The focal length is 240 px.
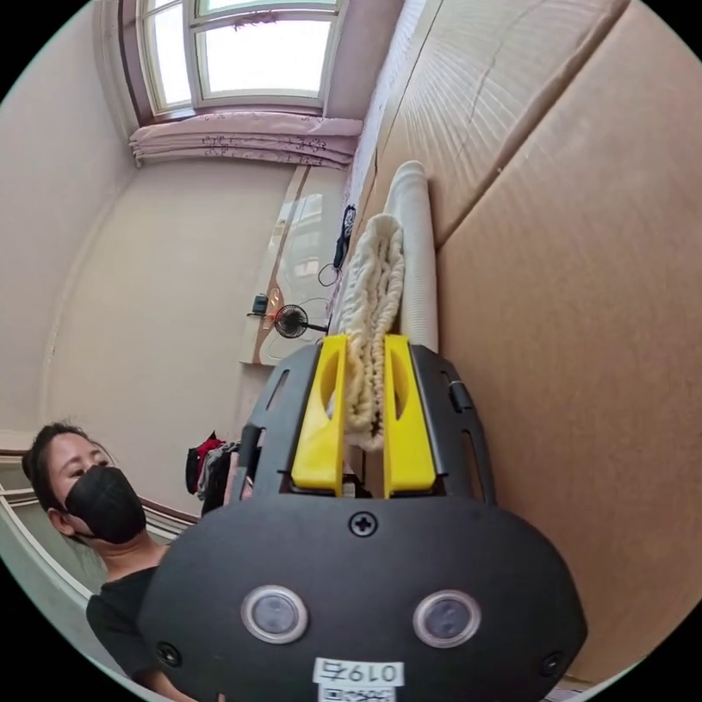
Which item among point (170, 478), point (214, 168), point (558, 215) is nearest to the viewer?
point (558, 215)

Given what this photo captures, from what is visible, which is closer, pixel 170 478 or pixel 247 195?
pixel 170 478

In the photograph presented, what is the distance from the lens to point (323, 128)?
8.019 feet

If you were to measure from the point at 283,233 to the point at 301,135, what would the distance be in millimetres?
1639

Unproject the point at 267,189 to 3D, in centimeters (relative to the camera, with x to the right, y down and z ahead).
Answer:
(-123.7, -228.5, 288.9)

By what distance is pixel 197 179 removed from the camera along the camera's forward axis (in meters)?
2.764

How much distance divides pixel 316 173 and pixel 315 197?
1.726ft

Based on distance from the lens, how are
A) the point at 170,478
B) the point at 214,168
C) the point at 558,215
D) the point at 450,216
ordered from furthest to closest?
1. the point at 214,168
2. the point at 170,478
3. the point at 450,216
4. the point at 558,215

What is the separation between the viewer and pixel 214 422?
7.590ft

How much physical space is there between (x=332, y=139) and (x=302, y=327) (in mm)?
2894

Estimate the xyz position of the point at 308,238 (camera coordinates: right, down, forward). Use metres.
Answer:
(-0.523, -1.350, 2.692)

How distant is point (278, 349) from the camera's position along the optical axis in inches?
91.23

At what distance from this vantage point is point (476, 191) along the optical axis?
7.57 inches

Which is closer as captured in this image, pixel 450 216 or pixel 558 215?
pixel 558 215

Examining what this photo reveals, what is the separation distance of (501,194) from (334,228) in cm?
291.2

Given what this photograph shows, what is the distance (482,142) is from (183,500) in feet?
11.501

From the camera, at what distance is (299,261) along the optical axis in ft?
8.551

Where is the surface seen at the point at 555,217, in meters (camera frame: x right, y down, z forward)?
(0.133, -0.086, 0.107)

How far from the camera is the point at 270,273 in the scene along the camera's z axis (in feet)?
8.481

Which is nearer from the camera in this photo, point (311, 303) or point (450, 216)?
point (450, 216)

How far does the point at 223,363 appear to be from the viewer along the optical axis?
7.996ft

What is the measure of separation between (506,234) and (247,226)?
3375 millimetres

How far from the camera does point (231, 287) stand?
8.559 ft
